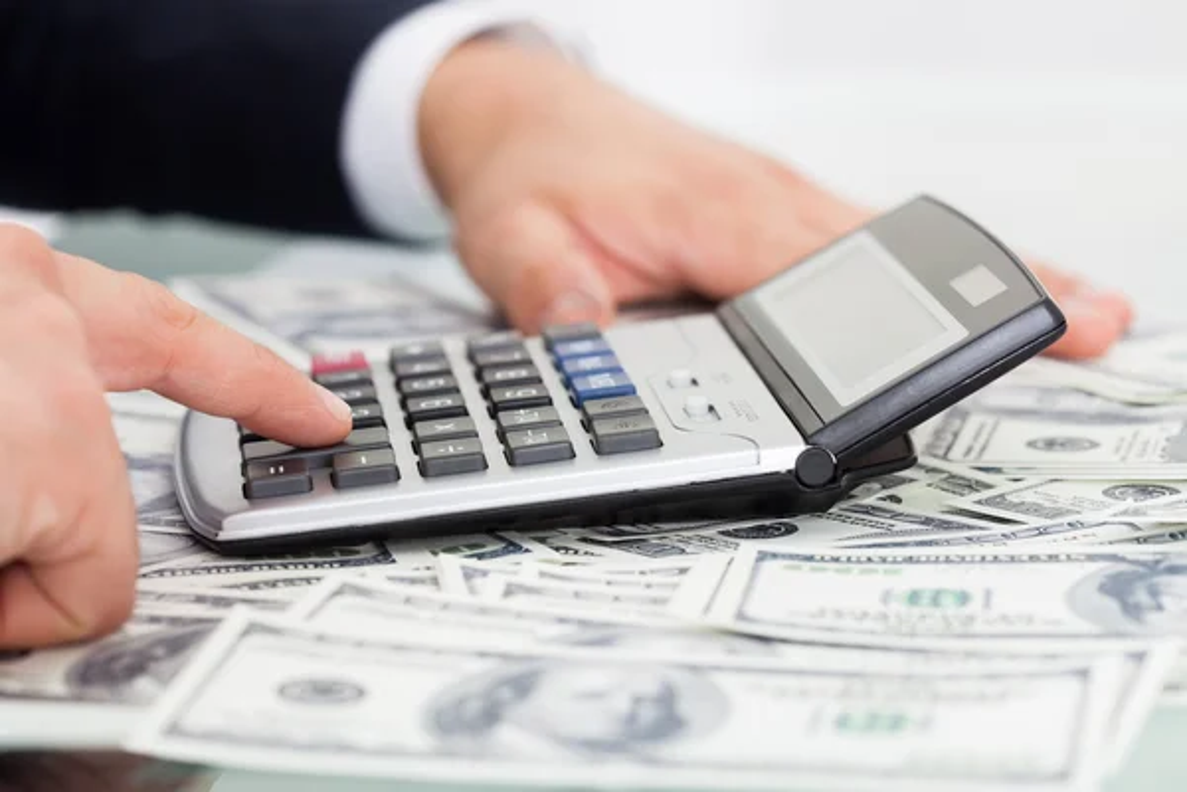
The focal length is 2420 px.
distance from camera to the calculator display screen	47.5 cm
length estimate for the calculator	16.6 cm
